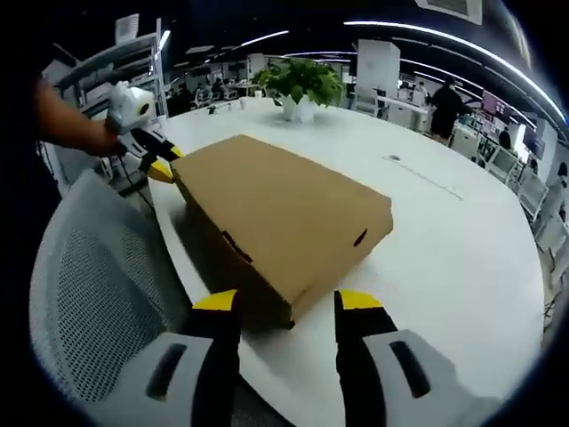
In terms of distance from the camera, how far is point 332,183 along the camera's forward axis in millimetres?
188

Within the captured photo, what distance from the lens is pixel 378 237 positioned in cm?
16.6

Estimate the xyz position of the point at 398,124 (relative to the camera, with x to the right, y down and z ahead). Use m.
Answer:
(1.877, -1.427, 2.442)

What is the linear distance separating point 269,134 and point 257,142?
0.358 metres

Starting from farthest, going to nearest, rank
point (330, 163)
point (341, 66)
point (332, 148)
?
point (341, 66)
point (332, 148)
point (330, 163)

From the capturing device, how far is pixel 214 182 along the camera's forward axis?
21.2 centimetres

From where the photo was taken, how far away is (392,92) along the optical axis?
12.654ft

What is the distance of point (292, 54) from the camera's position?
506.6 cm

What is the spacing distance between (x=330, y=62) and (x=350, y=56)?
2.536ft

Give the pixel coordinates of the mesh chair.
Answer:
(98, 294)

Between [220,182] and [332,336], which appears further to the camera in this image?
[220,182]

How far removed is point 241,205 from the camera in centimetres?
17.7

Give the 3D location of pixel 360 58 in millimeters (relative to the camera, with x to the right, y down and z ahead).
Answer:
(2238, -4520, 3845)

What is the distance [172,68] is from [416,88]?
8.042 m

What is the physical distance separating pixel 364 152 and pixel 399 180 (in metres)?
0.159

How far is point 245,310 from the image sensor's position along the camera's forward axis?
0.182 metres

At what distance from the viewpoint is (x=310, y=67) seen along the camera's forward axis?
0.566 m

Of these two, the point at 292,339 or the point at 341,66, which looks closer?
the point at 292,339
